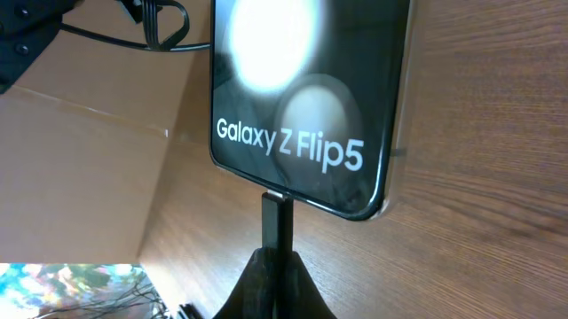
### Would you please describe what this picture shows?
A dark glossy display panel with printed lettering is seen at a tilt beside a brown wood-grain surface, with black gripper parts at the bottom and a black cable at the upper left.

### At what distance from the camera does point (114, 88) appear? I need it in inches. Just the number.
28.7

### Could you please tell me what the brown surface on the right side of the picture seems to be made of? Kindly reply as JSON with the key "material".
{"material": "wood"}

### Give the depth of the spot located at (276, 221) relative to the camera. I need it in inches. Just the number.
3.8

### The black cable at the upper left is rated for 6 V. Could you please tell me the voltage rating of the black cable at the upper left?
The black cable at the upper left is rated for 6 V.

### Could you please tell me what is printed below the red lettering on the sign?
The lettering is white, not red.

